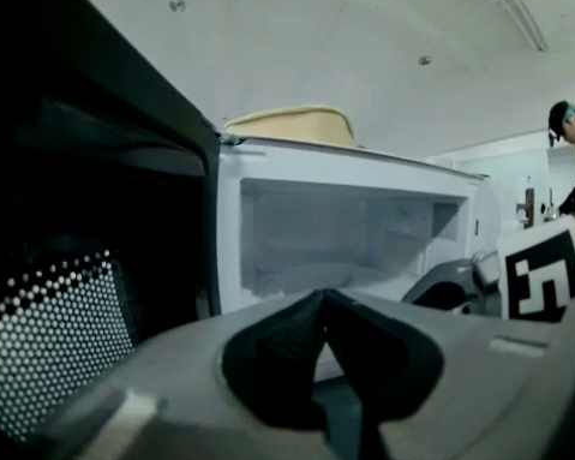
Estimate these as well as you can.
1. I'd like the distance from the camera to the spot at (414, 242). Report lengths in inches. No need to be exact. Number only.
11
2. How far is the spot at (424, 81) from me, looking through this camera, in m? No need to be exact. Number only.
1.92
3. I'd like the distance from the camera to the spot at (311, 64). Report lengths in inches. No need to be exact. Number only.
94
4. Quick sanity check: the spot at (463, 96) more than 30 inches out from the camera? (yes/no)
yes
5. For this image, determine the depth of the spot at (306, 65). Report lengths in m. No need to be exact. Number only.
2.43
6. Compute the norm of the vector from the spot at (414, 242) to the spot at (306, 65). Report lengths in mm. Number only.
3639
